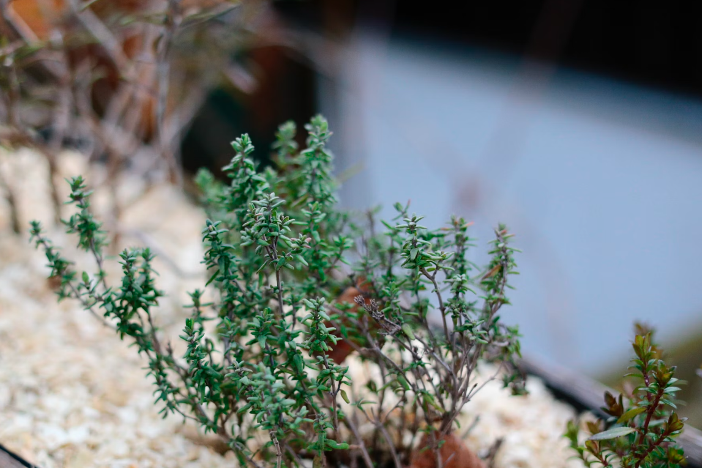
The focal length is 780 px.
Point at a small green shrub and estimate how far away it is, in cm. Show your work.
Pixel: (308, 323)
Endpoints: (35, 229), (484, 380)
Apparent size = √((484 − 35)² + (380 − 229)²) = 474 px
Real size ≈ 20.0 cm
Depth = focal length × real size / apparent size = 780 × 20.0 / 474 = 32.9 cm
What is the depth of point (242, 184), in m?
0.312
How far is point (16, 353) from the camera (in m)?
0.431
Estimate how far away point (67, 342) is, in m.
0.448
